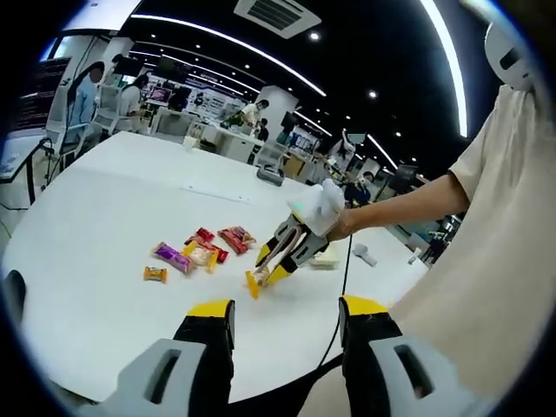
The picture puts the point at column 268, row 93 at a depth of 502.0 centimeters.
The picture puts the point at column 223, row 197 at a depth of 62.2 centimeters.
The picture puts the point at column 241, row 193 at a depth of 72.9 centimeters.
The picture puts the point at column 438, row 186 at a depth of 24.0 centimeters.
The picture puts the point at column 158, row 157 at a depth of 63.6 centimeters.
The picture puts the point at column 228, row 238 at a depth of 42.5 centimeters.
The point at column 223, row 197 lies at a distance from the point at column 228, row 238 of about 24.2 centimeters.
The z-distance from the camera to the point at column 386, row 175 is 509.5 centimeters.
